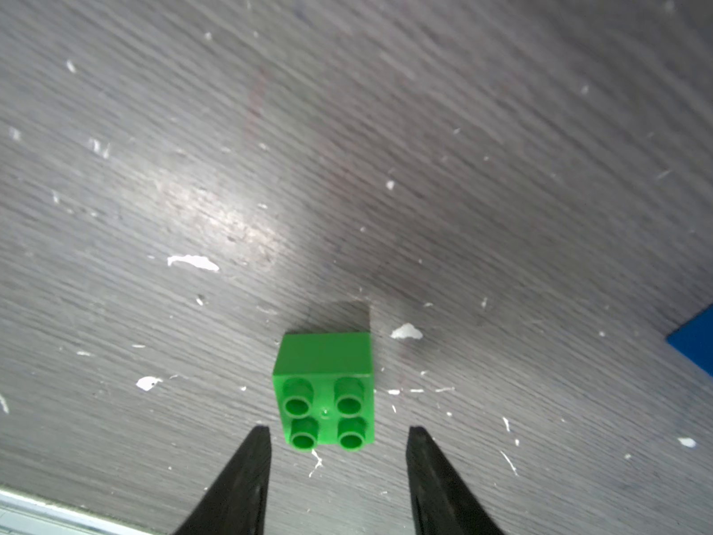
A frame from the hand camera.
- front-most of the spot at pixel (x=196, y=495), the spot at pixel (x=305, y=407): The spot at pixel (x=305, y=407).
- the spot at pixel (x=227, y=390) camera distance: 120 millimetres.
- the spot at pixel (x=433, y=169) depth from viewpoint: 82 millimetres.
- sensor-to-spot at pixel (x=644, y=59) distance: 71 millimetres.
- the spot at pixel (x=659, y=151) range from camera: 80 millimetres.
